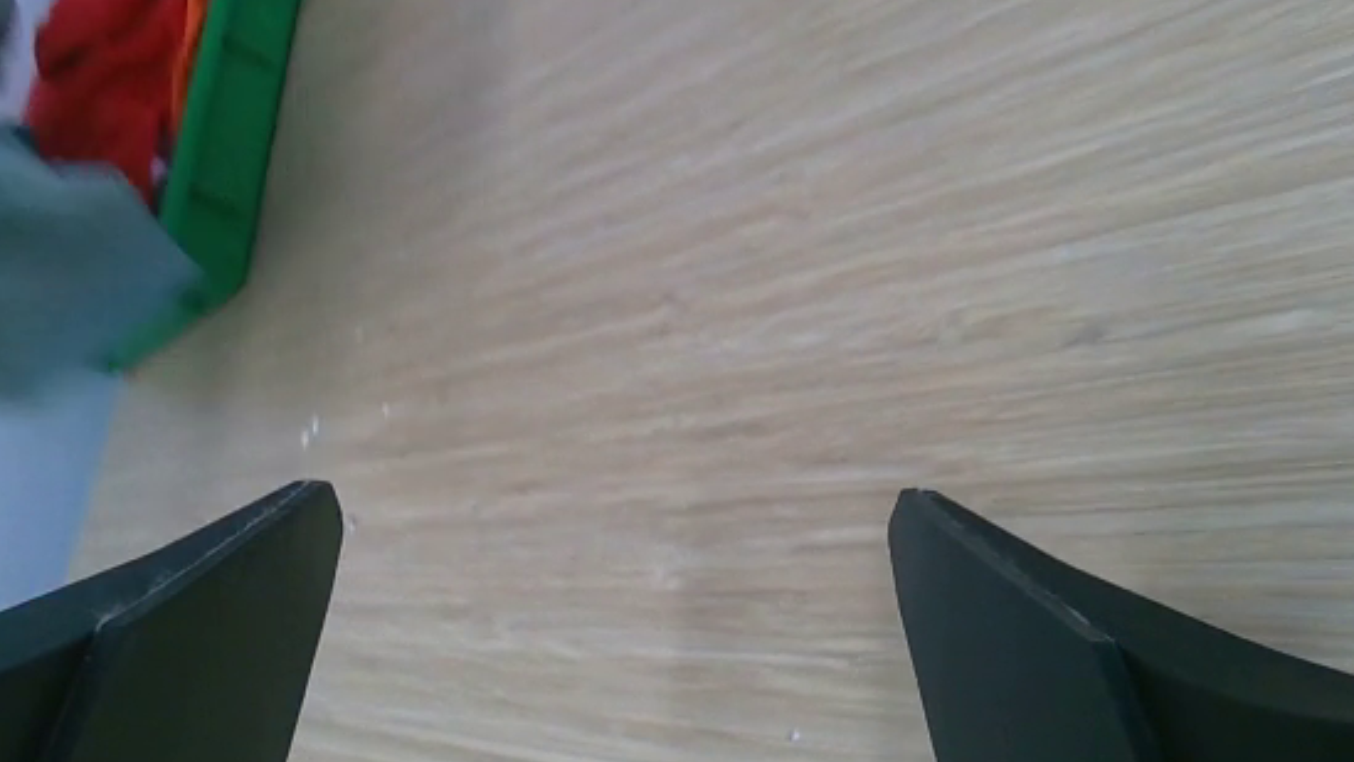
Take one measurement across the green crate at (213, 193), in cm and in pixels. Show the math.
Actual span ≈ 5.7 cm
Edges: (183, 117), (271, 141)
Apparent span = √((271 − 183)² + (141 − 117)²) = 91 px
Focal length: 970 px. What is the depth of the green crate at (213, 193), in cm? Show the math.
Depth = focal length × actual span / apparent span = 970 × 5.7 / 91 = 60.8 cm
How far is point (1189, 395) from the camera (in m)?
0.207
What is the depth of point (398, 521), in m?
0.407
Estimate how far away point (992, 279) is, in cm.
24.8
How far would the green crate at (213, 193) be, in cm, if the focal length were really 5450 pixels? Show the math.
Depth = focal length × actual span / apparent span = 5450 × 5.7 / 91 = 341.4 cm
